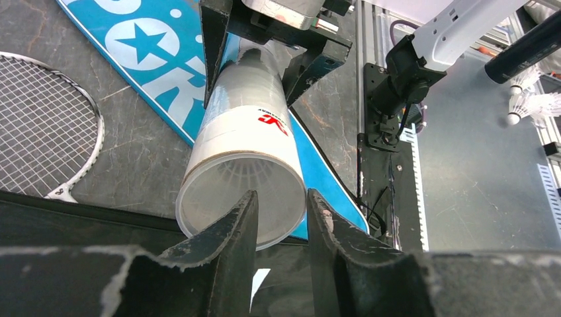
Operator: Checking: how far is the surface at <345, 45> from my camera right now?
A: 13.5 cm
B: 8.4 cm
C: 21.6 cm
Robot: C
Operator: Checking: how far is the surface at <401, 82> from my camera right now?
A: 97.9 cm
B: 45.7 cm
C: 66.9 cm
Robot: B
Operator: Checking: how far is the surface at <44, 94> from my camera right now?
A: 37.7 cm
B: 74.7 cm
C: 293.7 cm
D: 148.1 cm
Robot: A
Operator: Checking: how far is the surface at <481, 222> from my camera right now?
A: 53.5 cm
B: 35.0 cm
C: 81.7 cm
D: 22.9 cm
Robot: A
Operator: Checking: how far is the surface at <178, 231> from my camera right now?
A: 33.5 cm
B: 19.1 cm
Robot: A
